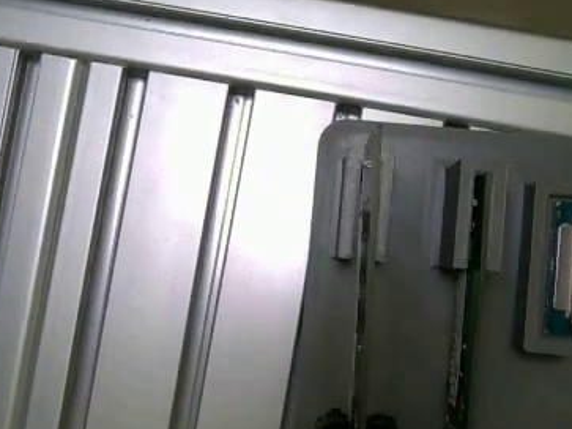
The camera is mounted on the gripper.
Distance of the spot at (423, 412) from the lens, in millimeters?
206 millimeters

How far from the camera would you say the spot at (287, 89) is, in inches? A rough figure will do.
9 inches

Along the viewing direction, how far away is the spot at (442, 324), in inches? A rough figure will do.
8 inches

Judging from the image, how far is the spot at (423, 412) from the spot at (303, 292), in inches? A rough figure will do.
2 inches

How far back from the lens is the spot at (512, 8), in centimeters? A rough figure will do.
107 centimeters

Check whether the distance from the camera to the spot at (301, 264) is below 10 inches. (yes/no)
yes

